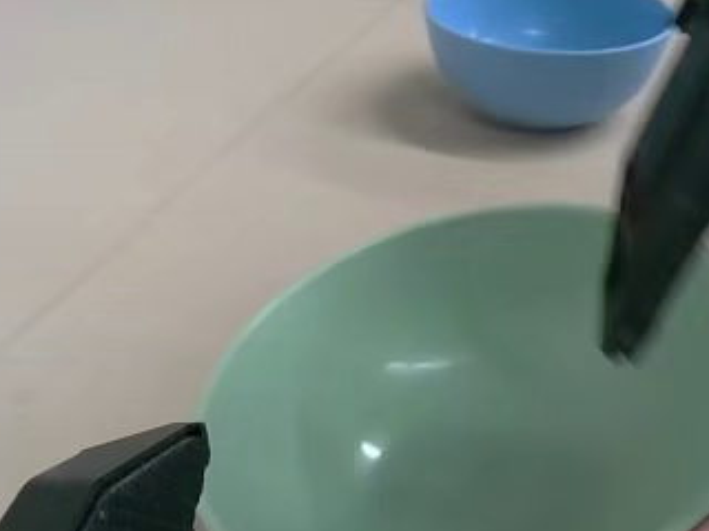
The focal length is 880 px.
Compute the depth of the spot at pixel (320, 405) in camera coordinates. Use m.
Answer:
0.235 meters
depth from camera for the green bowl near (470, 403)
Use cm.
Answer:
23.9 centimeters
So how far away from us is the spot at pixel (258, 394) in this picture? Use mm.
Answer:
222 millimeters
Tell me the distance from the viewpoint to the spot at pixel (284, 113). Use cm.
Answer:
51.0 centimeters
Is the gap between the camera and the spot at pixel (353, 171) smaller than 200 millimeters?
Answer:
no
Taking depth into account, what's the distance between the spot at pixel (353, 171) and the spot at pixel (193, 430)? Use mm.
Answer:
354 millimeters
